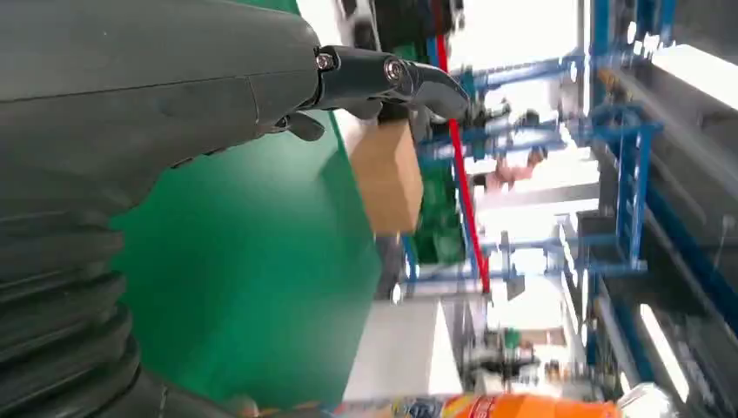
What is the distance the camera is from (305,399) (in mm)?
563

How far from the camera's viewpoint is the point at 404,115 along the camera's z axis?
43.57 inches

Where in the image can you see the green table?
[252,260]
